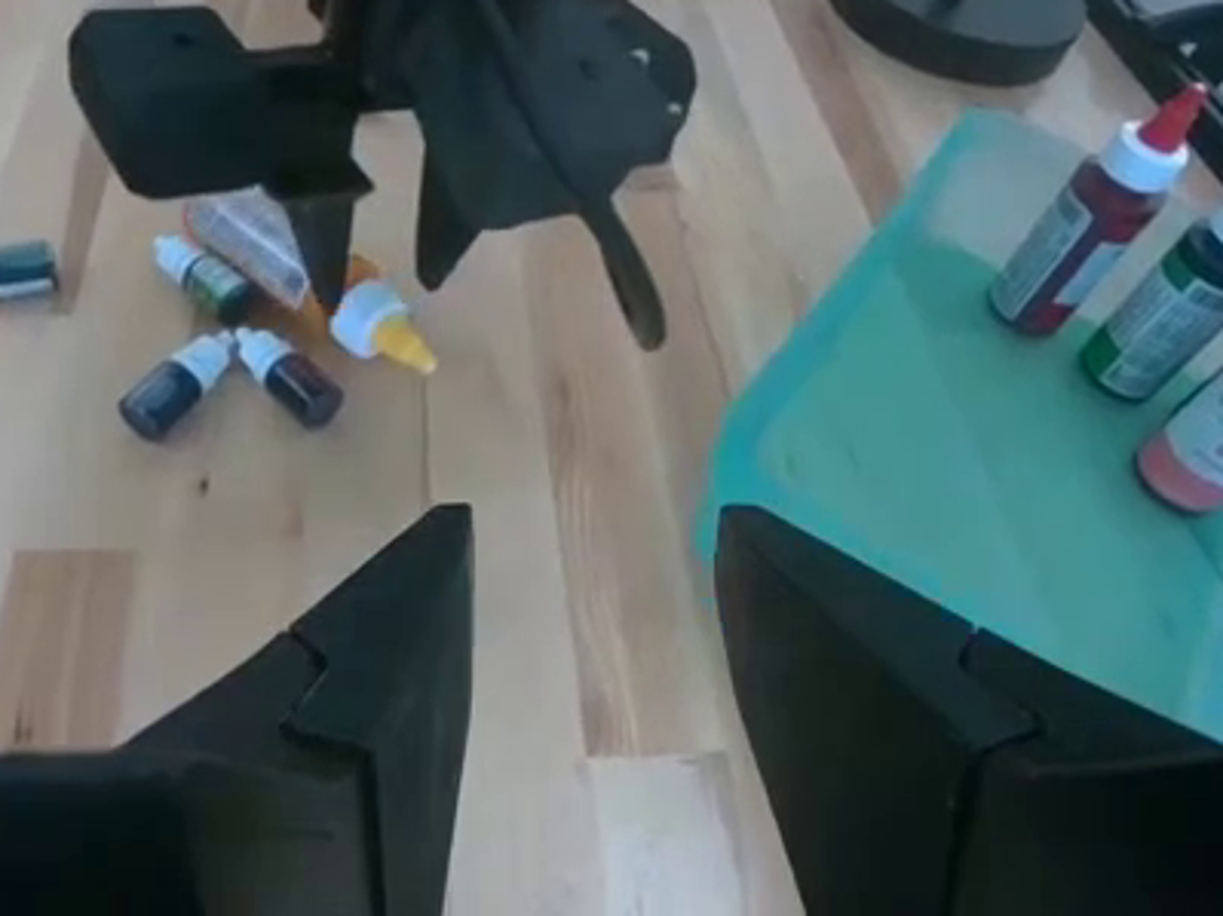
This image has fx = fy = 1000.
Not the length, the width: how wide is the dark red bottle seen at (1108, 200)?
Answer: 1.3 inches.
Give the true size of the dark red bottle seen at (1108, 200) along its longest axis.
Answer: 4.6 inches.
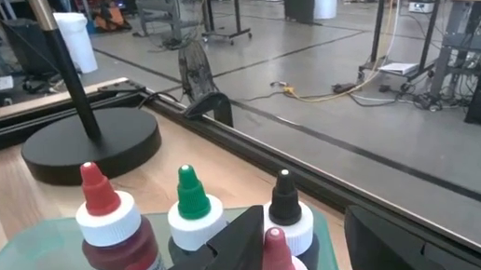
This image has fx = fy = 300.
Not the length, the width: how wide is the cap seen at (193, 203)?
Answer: 0.5 inches.
